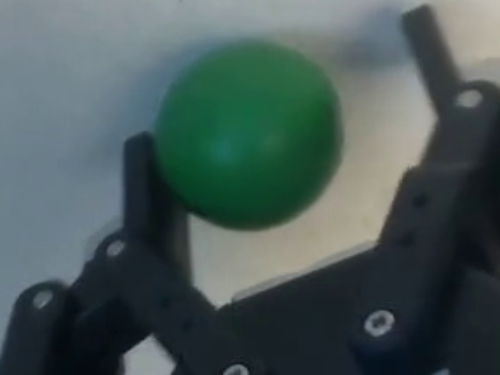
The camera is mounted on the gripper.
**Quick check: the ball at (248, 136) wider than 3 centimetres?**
Yep.

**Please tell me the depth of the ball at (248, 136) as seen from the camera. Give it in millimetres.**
The estimated depth of the ball at (248, 136) from the camera is 220 millimetres.

